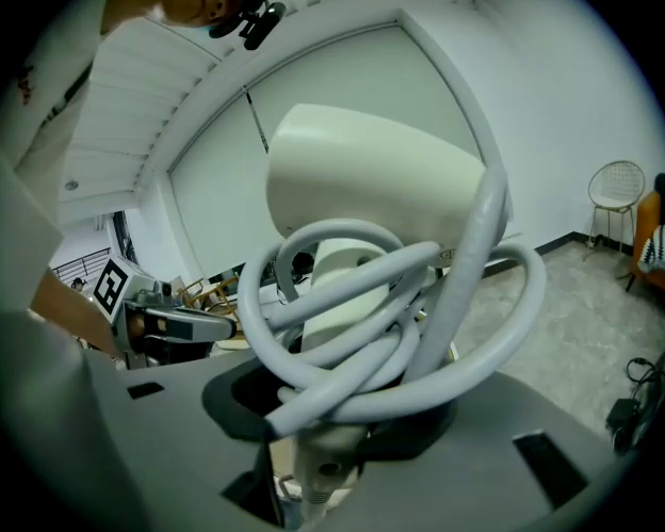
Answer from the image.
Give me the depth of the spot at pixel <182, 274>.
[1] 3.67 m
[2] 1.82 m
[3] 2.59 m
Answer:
2
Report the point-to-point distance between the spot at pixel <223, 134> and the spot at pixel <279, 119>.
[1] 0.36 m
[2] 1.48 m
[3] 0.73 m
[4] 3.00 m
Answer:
3
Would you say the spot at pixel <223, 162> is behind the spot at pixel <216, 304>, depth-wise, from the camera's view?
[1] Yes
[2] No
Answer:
2
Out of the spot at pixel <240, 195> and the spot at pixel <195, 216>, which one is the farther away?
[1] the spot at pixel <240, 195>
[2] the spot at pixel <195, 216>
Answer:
2
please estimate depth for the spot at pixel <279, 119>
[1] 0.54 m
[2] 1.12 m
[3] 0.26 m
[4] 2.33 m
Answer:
2
